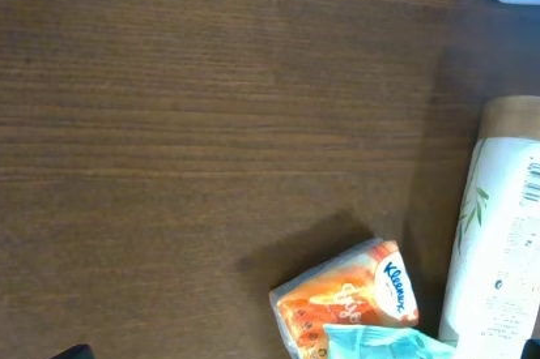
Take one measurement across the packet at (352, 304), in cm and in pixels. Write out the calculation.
Real size ≈ 7.6 cm
Endpoints: (284, 341), (407, 276)
Size in pixels = √((407 - 284)² + (341 - 276)²) = 139 px
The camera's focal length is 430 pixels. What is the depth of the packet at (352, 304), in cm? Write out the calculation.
Distance from the camera = focal length · real size / size in pixels = 430 · 7.6 / 139 = 23.5 cm
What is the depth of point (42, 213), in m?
0.205
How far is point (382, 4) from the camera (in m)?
0.264
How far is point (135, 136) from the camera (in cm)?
21.9
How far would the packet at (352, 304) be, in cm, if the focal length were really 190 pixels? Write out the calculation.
Distance from the camera = focal length · real size / size in pixels = 190 · 7.6 / 139 = 10.4 cm
